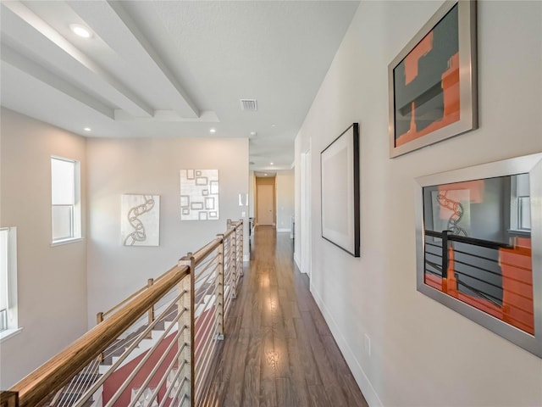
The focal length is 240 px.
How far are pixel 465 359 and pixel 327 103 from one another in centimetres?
234

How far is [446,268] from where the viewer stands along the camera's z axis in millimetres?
903

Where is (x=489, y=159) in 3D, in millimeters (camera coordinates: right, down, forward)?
(660, -132, 733)

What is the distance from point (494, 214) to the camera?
701mm

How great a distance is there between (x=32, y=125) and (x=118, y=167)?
152cm

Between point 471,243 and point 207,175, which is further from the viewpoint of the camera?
point 207,175

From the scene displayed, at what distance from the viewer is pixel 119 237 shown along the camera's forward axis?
524cm

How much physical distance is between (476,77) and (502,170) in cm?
32

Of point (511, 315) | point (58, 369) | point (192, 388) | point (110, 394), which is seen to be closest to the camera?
point (58, 369)

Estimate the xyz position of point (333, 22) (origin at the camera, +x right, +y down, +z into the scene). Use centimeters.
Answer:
(48, -138, 186)

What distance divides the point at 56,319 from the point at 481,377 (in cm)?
594

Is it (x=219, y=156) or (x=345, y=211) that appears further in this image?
(x=219, y=156)

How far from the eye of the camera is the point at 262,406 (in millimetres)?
1538

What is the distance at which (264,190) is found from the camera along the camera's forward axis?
12.9 metres

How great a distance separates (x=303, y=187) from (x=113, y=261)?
14.2 ft

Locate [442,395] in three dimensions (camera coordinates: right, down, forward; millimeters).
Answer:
(655, 733, 926)

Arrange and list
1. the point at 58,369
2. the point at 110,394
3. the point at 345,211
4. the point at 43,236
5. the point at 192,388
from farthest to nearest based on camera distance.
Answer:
1. the point at 43,236
2. the point at 110,394
3. the point at 345,211
4. the point at 192,388
5. the point at 58,369

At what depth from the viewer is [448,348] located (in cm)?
90

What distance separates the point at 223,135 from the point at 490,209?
4775 millimetres

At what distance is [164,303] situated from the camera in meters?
5.17

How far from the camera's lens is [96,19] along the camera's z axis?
174 cm

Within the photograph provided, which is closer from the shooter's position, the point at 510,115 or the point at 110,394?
the point at 510,115

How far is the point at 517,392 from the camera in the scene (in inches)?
25.7
